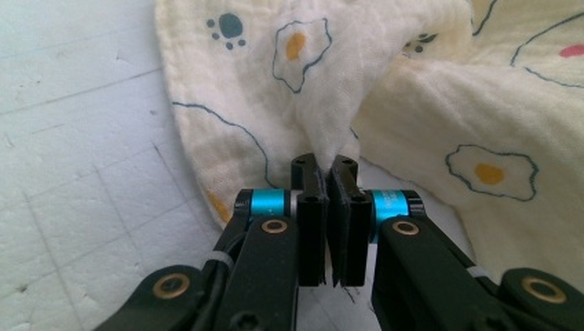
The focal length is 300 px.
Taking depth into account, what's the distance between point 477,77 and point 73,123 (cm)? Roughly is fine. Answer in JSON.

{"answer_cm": 13}

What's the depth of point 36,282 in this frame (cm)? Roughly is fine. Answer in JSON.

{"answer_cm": 8}

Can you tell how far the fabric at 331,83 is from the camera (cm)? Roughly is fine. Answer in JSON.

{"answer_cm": 9}

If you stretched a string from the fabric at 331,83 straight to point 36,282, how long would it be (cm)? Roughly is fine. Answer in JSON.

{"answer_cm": 10}

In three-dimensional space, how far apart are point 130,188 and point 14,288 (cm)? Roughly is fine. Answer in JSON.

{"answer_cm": 4}

